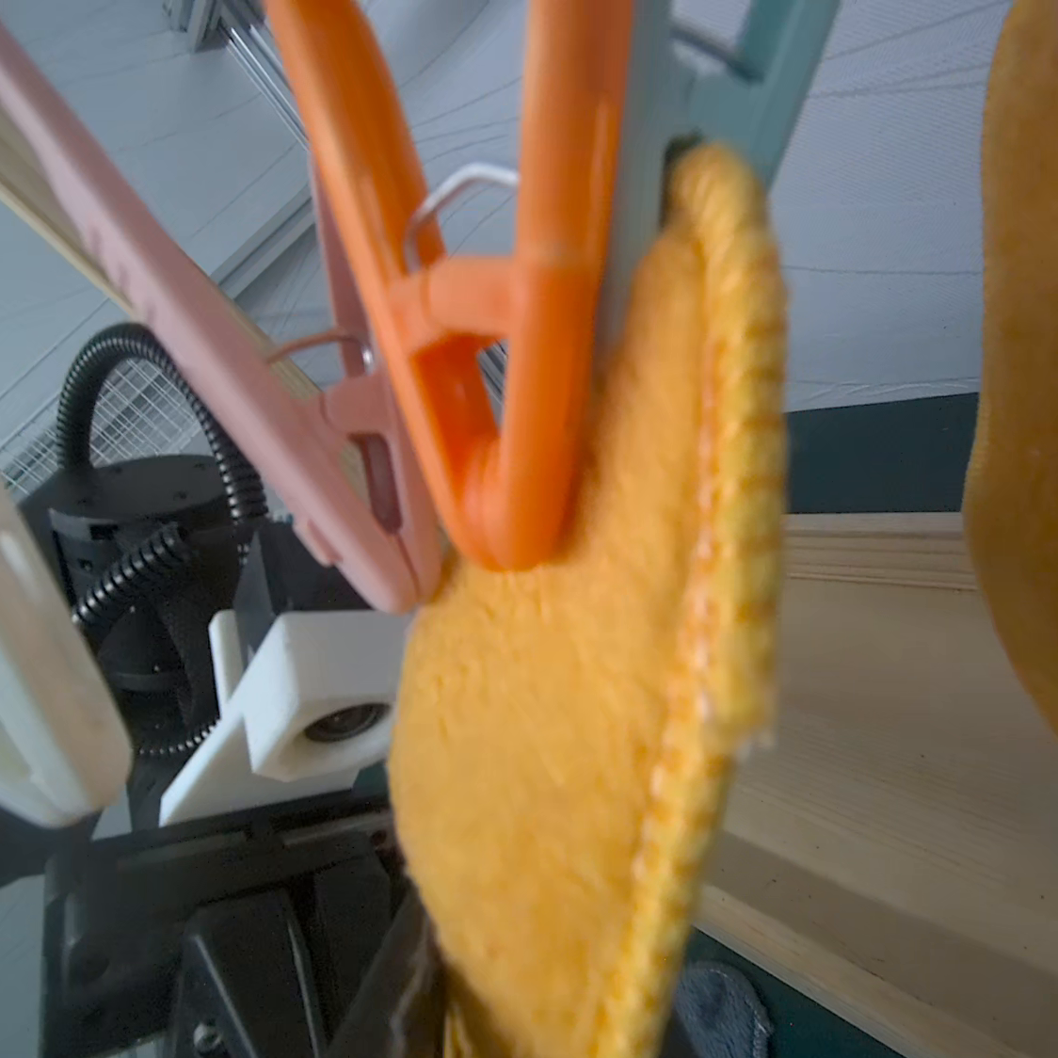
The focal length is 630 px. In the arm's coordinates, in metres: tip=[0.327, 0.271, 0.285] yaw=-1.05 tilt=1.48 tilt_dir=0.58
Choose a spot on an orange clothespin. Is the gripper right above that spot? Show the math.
Orange clothespin: pixel (443, 303)
Going straight down, the gripper lands at: (503, 912)
Gap right in the picture ≈ 0.041 m (as if seen from straight overhead; perspective puts the point's pixel left of the landing spot)
Gap up in the picture ≈ 0.009 m
Picture right, in the arm's axes = (cos(yaw), sin(yaw)) = (cos(-1.05), sin(-1.05)) = (0.498, -0.867)
Picture up, in the arm's axes = (-sin(yaw), cos(yaw)) = (0.867, 0.498)
Move = gap right × picture right + gap up × picture up = 0.041 × (0.498, -0.867) + 0.009 × (0.867, 0.498) = (0.028, -0.031) m
New position = tip + move = (0.327, 0.271) + (0.028, -0.031) = (0.355, 0.240) m
Length of the move = √(0.028² + (-0.031)²) = 0.042 m
Lined up (within 0.02 m)? 0.042 ≥ 0.02, so no
